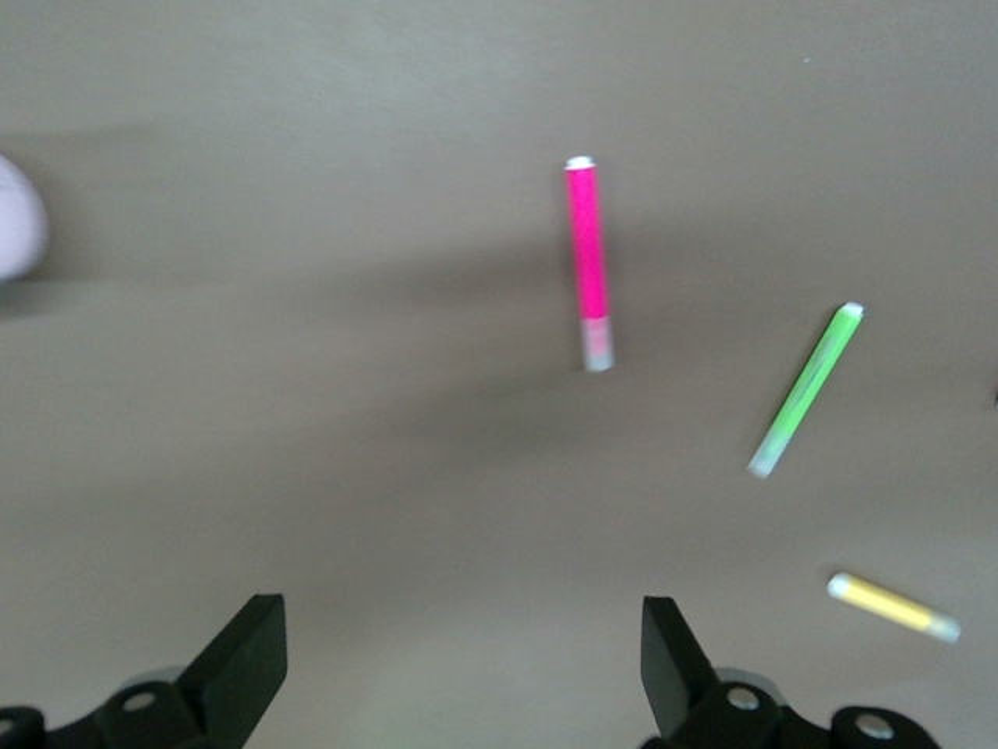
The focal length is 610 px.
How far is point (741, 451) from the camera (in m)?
0.440
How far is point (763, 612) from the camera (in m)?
0.498
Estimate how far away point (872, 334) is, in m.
0.418
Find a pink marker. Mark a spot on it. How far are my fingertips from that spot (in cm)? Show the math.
Where the fingertips would meet: pixel (465, 609), depth ≈ 16.4 cm
Pink marker: pixel (580, 170), depth ≈ 35.7 cm
Ahead = object depth - fingertip depth = 35.7 - 16.4 = 19.3 cm
Right of the fingertips ≈ 5.6 cm
Down from the fingertips ≈ -18.7 cm
Distance = sqrt(ahead^2 + right^2 + down^2) = sqrt(19.3^2 + 5.6^2 + (-18.7)^2) = 27.5 cm
